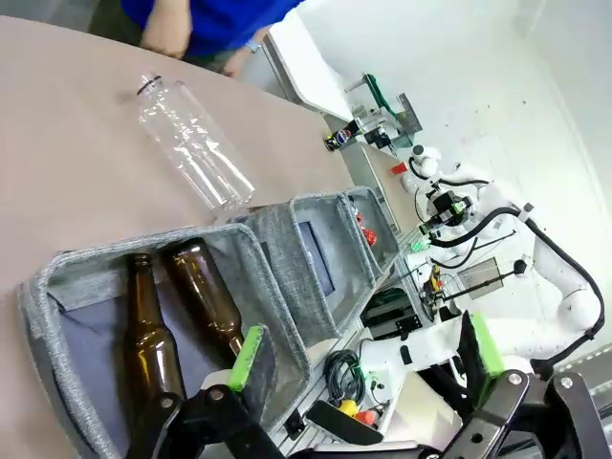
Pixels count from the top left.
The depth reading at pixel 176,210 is 0.44 metres.
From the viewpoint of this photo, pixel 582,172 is 2.58 metres away.
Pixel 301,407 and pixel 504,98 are 3.51 metres apart.
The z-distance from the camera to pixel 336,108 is 1.40 metres.
